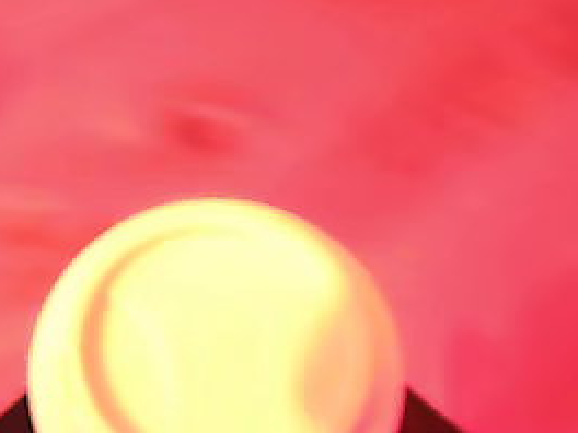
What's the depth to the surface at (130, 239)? About 0.094 meters
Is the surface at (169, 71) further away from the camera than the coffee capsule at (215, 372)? Yes
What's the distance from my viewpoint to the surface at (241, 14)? About 0.377 meters
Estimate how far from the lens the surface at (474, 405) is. About 0.280 meters
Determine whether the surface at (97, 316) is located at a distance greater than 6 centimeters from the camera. Yes
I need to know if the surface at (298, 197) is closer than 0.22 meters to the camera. No
